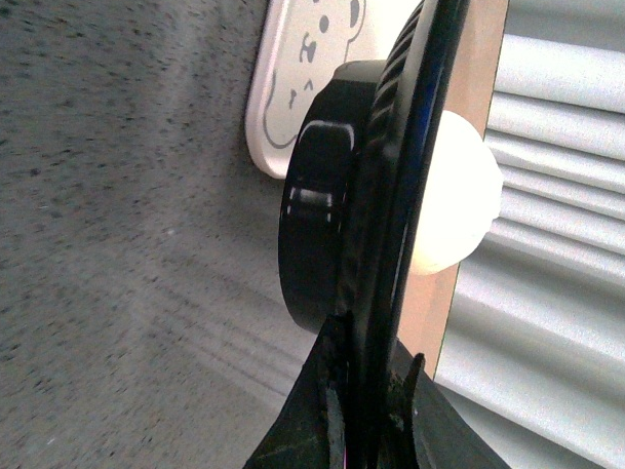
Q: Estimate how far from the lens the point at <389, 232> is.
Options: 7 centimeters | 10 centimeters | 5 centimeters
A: 7 centimeters
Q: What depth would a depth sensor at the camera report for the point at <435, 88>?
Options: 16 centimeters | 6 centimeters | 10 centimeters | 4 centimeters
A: 6 centimeters
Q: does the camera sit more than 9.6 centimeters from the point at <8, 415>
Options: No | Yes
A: Yes
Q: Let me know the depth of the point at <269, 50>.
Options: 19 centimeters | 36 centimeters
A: 19 centimeters
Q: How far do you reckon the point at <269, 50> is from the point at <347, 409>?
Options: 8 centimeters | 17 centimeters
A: 17 centimeters
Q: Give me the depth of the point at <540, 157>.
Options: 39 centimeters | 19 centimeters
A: 39 centimeters
